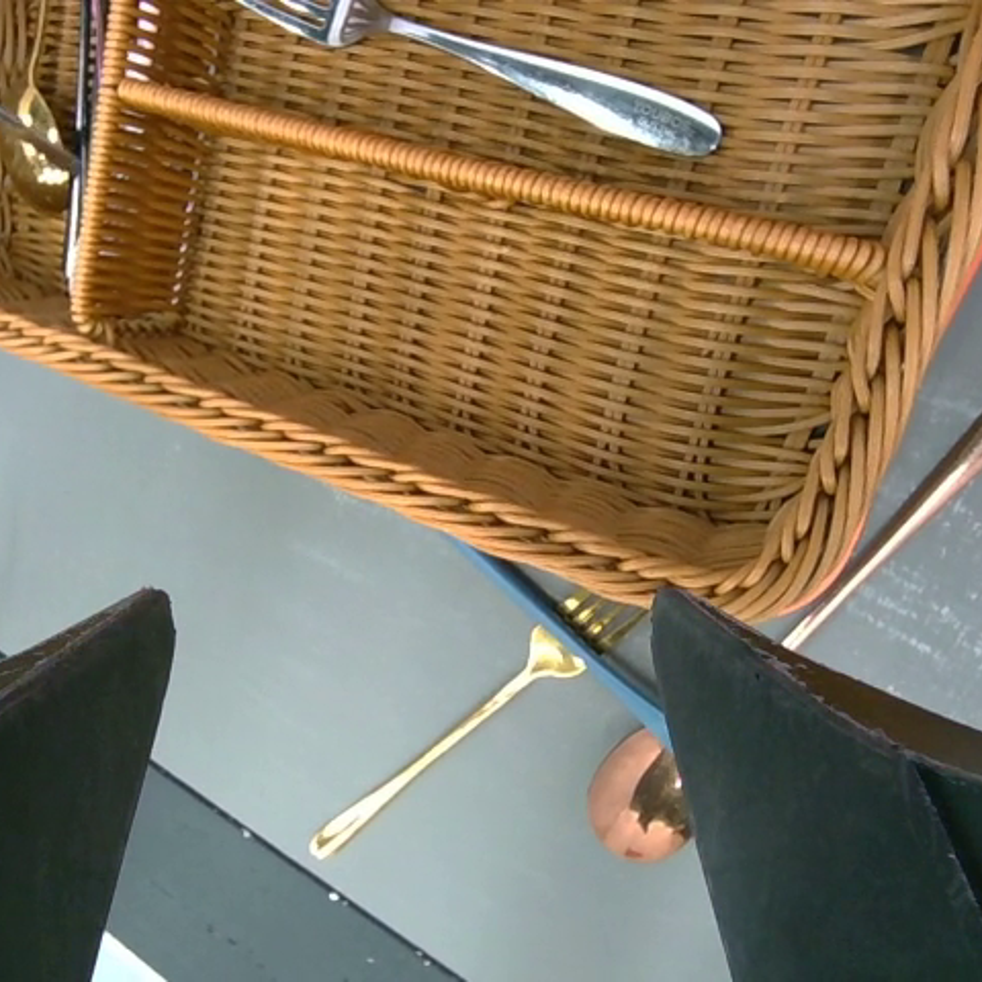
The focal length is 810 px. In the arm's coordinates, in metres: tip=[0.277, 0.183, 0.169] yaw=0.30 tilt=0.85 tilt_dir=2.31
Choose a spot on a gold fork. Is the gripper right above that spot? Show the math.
Gold fork: at (602, 622)
Where the gripper would land: (559, 529)
Error right in the picture ≈ 0.000 m
Error up in the picture ≈ -0.044 m
Picture right, in the arm's axes = (cos(yaw), sin(yaw)) = (cos(0.30), sin(0.30)) = (0.955, 0.296)
Picture up, in the arm's axes = (-sin(yaw), cos(yaw)) = (-0.296, 0.955)
Move = error right × picture right + error up × picture up = 0.000 × (0.955, 0.296) + (-0.044) × (-0.296, 0.955) = (0.013, -0.042) m
New position = tip + move = (0.277, 0.183) + (0.013, -0.042) = (0.290, 0.141) m
Distance to move = √(0.013² + (-0.042)²) = 0.044 m
Lined up (within 0.02 m)? 0.044 ≥ 0.02, so no
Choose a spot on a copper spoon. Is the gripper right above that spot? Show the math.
Copper spoon: at (633, 798)
Where the gripper would land: (559, 529)
Error right in the picture ≈ 0.016 m
Error up in the picture ≈ -0.102 m
Picture right, in the arm's axes = (cos(yaw), sin(yaw)) = (cos(0.30), sin(0.30)) = (0.955, 0.296)
Picture up, in the arm's axes = (-sin(yaw), cos(yaw)) = (-0.296, 0.955)
Move = error right × picture right + error up × picture up = 0.016 × (0.955, 0.296) + (-0.102) × (-0.296, 0.955) = (0.045, -0.093) m
New position = tip + move = (0.277, 0.183) + (0.045, -0.093) = (0.322, 0.090) m
Distance to move = √(0.045² + (-0.093)²) = 0.103 m
Lined up (within 0.02 m)? 0.103 ≥ 0.02, so no
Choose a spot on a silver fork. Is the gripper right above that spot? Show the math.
Silver fork: at (620, 107)
Where the gripper would land: (559, 529)
Error right in the picture ≈ 0.004 m
Error up in the picture ≈ 0.129 m
Picture right, in the arm's axes = (cos(yaw), sin(yaw)) = (cos(0.30), sin(0.30)) = (0.955, 0.296)
Picture up, in the arm's axes = (-sin(yaw), cos(yaw)) = (-0.296, 0.955)
Move = error right × picture right + error up × picture up = 0.004 × (0.955, 0.296) + 0.129 × (-0.296, 0.955) = (-0.034, 0.124) m
New position = tip + move = (0.277, 0.183) + (-0.034, 0.124) = (0.243, 0.307) m
Distance to move = √((-0.034)² + 0.124²) = 0.129 m
Lined up (within 0.02 m)? 0.129 ≥ 0.02, so no
